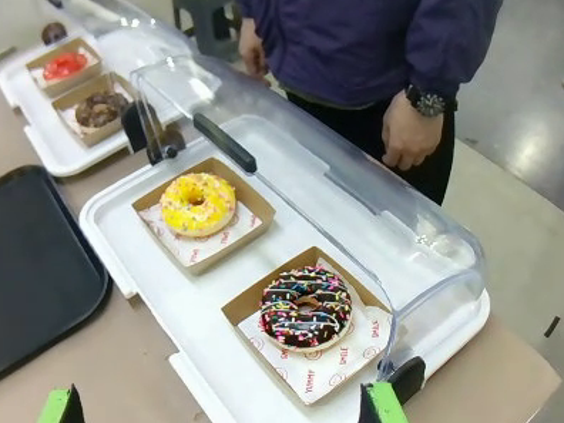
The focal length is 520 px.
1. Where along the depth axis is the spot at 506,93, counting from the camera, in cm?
It's about 221.2 cm away.
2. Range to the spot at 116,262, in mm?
That's 588 mm.
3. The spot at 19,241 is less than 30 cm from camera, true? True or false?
False
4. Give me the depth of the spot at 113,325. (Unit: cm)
55.6 cm, roughly.
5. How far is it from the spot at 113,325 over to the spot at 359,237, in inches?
12.1 in or so.
